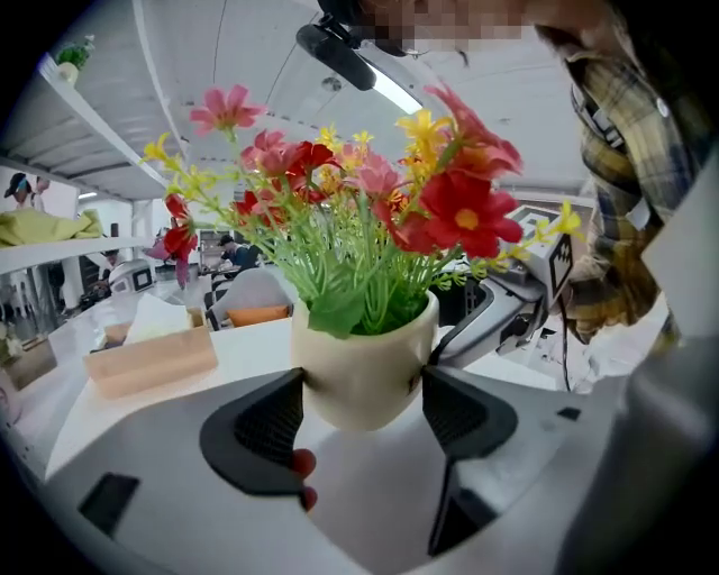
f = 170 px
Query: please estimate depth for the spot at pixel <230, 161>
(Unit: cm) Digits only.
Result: 184.1
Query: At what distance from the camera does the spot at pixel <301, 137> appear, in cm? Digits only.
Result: 178.2
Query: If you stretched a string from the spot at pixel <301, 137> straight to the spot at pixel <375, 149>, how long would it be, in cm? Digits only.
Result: 109.5
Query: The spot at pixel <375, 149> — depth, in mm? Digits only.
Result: 2168
